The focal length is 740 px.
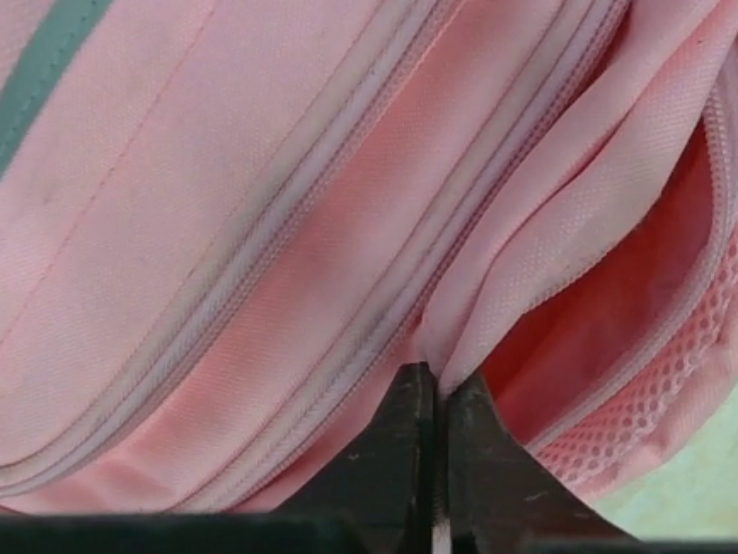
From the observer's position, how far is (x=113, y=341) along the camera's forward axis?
0.165 m

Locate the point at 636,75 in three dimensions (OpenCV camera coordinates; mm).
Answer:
(48, -36, 127)

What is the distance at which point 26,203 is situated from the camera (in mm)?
162

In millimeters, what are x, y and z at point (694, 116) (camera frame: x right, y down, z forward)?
(60, -29, 130)

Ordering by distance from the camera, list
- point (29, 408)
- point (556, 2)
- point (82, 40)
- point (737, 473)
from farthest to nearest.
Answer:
point (737, 473)
point (29, 408)
point (82, 40)
point (556, 2)

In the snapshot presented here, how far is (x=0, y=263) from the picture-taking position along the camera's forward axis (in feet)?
0.546

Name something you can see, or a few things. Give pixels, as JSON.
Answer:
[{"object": "mesh side pocket", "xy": [686, 363]}]

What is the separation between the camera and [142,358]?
16.5 centimetres

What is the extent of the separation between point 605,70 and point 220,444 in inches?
4.41

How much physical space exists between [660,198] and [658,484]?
155mm

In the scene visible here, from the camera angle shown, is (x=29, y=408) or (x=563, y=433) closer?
(x=563, y=433)

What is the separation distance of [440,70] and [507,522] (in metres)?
0.095

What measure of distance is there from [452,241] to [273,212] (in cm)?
3.7

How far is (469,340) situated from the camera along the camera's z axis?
0.134m

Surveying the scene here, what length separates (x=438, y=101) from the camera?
144 millimetres

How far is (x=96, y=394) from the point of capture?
168mm

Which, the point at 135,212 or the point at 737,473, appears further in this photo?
the point at 737,473

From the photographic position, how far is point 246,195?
153 mm
